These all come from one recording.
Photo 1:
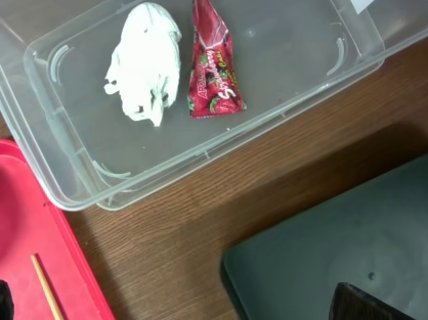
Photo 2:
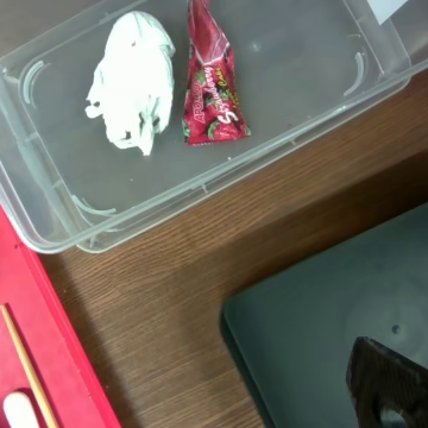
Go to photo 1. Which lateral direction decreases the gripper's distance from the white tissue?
Left.
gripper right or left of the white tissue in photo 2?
Right.
